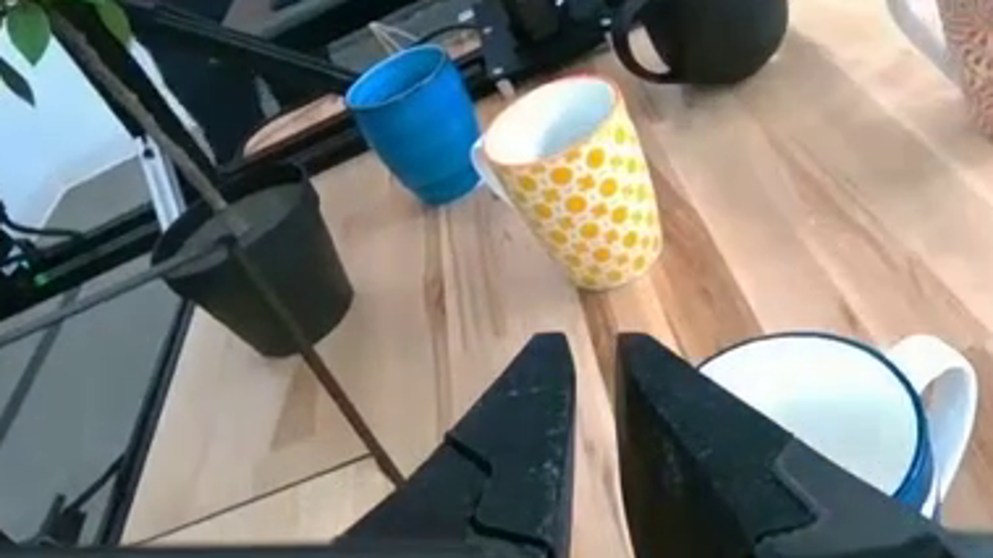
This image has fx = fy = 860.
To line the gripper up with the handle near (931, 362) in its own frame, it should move 12 centimeters right and 8 centimeters down.
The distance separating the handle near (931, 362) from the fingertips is 21 centimeters.
